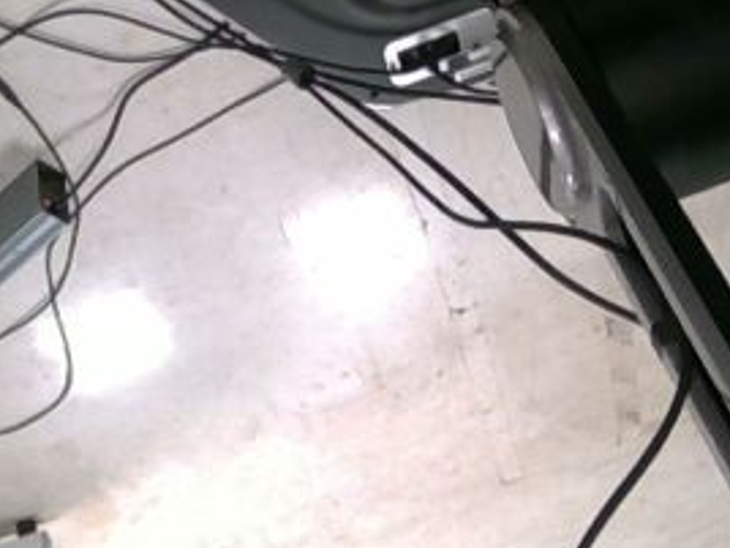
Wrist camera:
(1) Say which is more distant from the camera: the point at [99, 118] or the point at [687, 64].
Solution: point at [99, 118]
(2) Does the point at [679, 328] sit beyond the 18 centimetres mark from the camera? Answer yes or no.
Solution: Yes.
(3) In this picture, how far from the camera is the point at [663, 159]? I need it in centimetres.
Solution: 49.6
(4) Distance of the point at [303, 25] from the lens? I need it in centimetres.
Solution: 89.7
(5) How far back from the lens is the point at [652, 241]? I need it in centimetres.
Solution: 42.8
